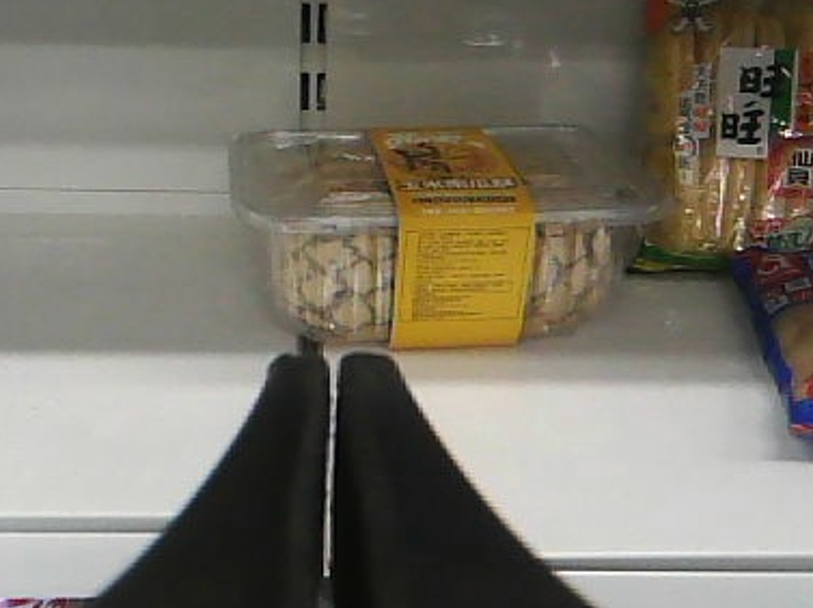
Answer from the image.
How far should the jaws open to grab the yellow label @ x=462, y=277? Approximately 7.1 centimeters
